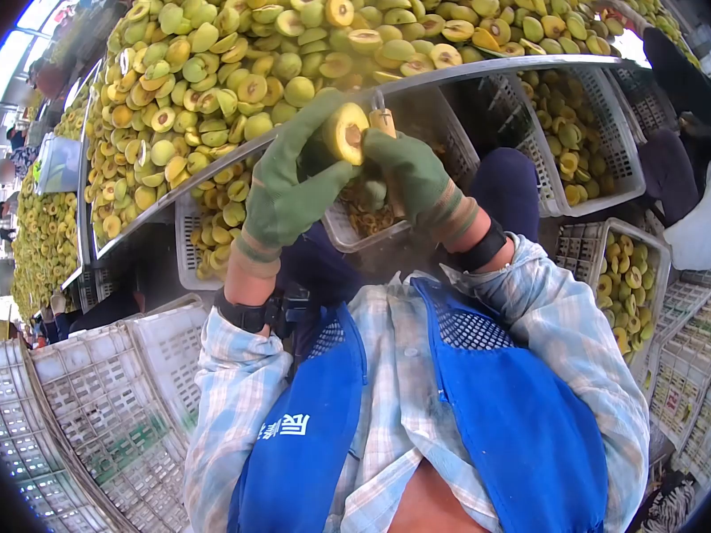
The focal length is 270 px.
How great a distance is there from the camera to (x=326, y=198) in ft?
0.743

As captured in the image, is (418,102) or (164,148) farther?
(418,102)

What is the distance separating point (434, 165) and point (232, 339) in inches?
10.79

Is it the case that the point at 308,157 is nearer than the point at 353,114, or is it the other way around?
the point at 353,114

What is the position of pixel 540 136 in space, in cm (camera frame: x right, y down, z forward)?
(41.8, -29.2, 46.5)

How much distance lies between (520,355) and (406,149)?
216mm

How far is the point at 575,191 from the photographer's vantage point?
528mm

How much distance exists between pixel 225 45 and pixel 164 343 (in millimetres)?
628

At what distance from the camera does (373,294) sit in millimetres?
309

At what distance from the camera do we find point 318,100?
0.672 feet

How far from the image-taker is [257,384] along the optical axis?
0.237 m

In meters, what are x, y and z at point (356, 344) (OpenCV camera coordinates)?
(0.000, 0.070, 0.238)

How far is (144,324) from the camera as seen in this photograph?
45.7 cm

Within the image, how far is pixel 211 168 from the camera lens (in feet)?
1.483

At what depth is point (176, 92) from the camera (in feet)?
1.286

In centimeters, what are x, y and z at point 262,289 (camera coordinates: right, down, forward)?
(-9.6, 2.4, 27.0)

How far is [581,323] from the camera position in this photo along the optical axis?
19.5cm

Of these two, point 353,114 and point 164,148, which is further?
point 164,148

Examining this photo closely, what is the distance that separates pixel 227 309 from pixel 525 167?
446 mm

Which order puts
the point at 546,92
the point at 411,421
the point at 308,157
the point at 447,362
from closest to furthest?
the point at 411,421 < the point at 447,362 < the point at 308,157 < the point at 546,92

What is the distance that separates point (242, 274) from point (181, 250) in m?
0.596

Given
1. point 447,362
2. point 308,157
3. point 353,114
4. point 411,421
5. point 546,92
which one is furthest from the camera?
point 546,92

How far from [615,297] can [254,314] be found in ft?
2.726
